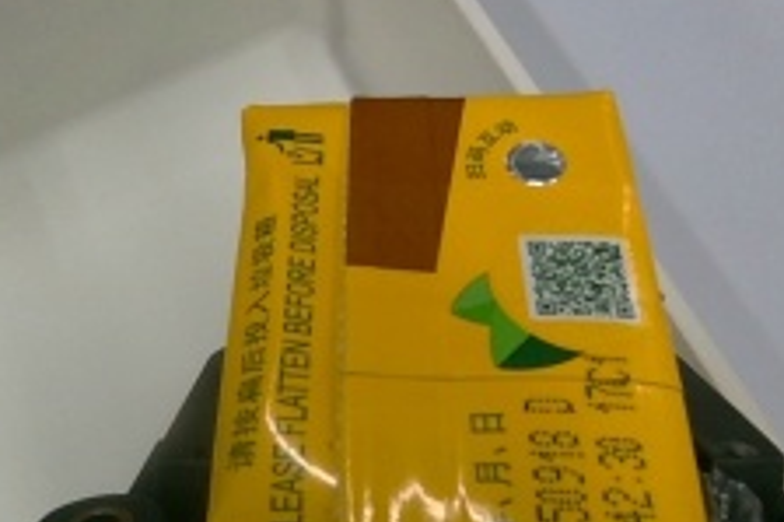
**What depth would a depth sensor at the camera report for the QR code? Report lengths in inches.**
3.2

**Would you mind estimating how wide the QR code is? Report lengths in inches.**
0.4

